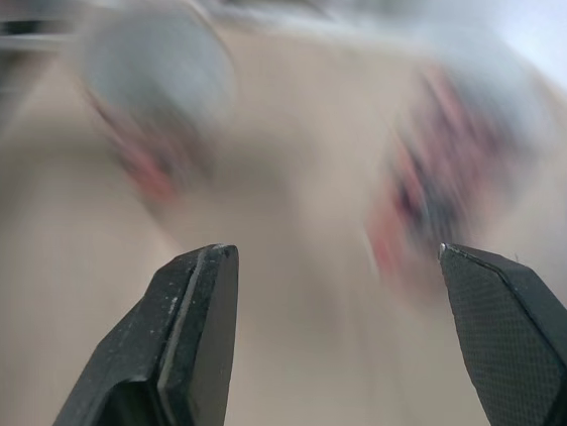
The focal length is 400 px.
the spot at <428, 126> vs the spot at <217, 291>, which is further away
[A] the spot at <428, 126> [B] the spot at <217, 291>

A

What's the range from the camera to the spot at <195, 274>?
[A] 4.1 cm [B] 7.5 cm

B

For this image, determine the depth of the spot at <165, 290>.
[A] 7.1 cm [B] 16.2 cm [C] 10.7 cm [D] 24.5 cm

A

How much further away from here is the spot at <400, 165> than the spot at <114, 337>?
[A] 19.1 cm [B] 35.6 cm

A

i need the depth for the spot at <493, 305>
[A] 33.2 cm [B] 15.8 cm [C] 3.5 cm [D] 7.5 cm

D

